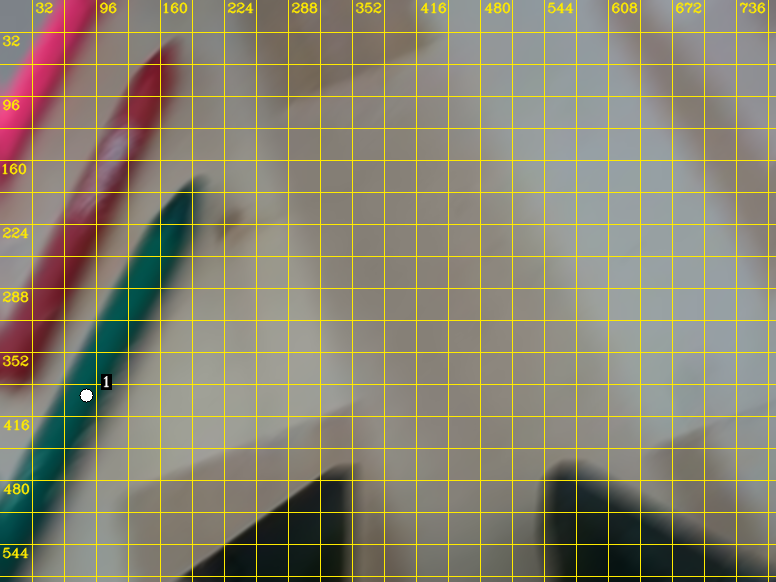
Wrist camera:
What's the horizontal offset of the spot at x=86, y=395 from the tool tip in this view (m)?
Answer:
0.067 metres left
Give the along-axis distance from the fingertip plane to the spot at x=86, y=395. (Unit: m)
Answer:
0.028 metres
